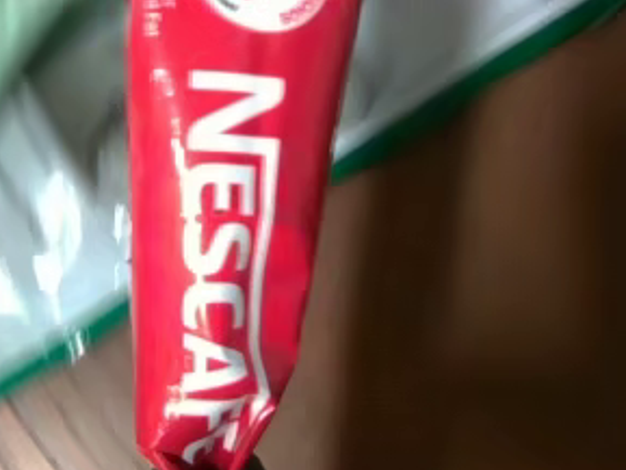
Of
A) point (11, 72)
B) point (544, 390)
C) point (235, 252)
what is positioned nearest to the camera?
point (235, 252)

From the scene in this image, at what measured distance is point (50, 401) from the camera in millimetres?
160

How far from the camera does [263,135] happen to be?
7.7 centimetres

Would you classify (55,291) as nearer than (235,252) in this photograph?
No

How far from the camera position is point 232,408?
8.0cm

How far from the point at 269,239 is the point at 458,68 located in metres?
0.104

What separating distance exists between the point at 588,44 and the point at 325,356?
3.80 inches

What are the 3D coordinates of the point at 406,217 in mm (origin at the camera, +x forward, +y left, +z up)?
(171, -21, 4)

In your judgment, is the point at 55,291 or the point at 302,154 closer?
the point at 302,154

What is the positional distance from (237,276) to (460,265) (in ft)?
0.333

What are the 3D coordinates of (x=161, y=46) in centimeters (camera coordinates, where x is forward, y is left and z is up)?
(7.3, 1.6, 2.0)

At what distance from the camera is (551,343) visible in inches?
6.66

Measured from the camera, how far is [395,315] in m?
0.168

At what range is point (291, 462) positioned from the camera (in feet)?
0.529

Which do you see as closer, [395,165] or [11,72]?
[11,72]

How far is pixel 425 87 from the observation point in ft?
0.549

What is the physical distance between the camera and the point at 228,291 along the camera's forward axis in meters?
0.078

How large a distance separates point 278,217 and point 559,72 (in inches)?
4.81

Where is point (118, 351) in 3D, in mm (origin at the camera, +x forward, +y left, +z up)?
(163, 47, -28)

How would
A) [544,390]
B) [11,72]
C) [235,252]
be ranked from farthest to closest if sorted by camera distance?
[544,390] > [11,72] > [235,252]

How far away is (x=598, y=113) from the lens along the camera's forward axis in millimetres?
178

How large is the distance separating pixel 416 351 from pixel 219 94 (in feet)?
0.349

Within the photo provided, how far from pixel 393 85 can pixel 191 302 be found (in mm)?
102
